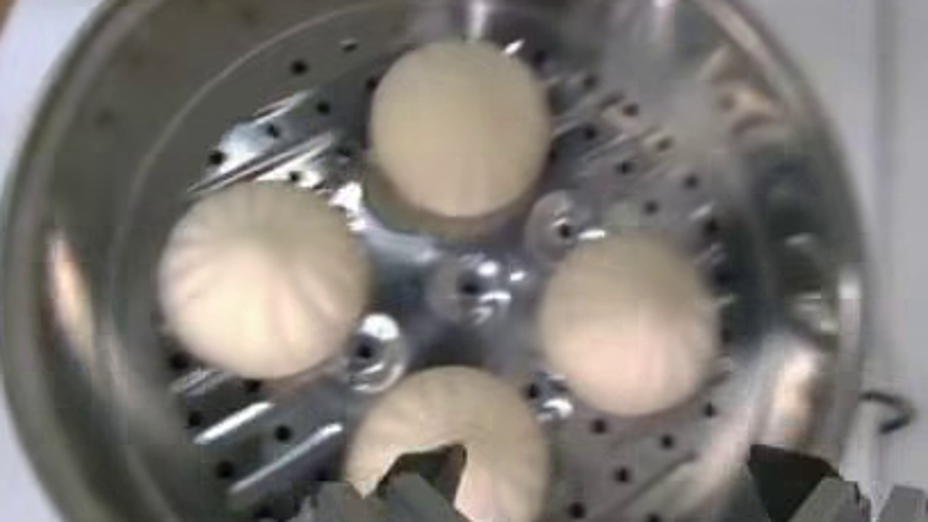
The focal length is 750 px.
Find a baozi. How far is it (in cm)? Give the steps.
Pixel: (459, 124)
Edges: (370, 129), (550, 129)
Size in the image = 550 - 370 = 180 px
Actual size ≈ 7.5 cm
Distance from the camera = focal length * actual size / size in the image = 750 * 7.5 / 180 = 31.2 cm
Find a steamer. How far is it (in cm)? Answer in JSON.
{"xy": [87, 158], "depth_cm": 26.2}
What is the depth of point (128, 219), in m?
0.298
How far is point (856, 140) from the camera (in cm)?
57.1
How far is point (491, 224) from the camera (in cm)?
33.3
